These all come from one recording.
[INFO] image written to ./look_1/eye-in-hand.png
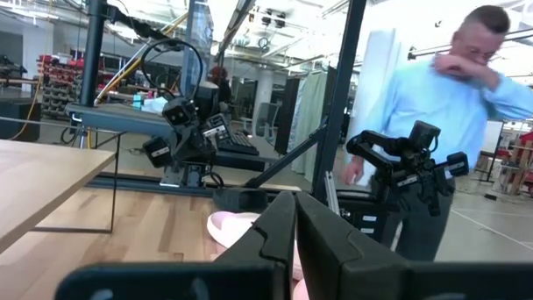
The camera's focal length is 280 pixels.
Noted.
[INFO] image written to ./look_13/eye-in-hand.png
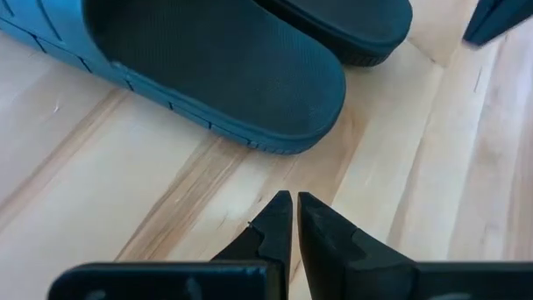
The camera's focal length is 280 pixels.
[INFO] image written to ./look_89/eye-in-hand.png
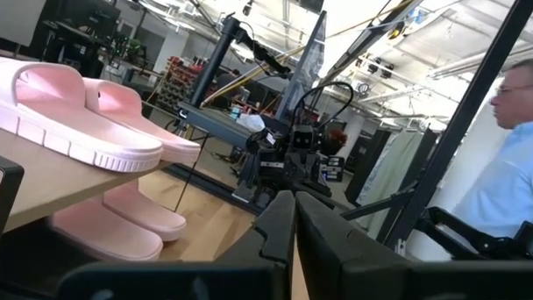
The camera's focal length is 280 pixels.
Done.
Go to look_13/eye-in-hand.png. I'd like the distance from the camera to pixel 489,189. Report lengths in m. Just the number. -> 0.24
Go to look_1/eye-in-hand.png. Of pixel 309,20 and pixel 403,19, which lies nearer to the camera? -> pixel 403,19
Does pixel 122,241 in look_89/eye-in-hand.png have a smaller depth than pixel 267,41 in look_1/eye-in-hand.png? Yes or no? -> Yes
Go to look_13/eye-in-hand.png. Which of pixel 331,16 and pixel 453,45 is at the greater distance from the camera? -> pixel 453,45
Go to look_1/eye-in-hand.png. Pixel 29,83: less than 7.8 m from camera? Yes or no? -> Yes
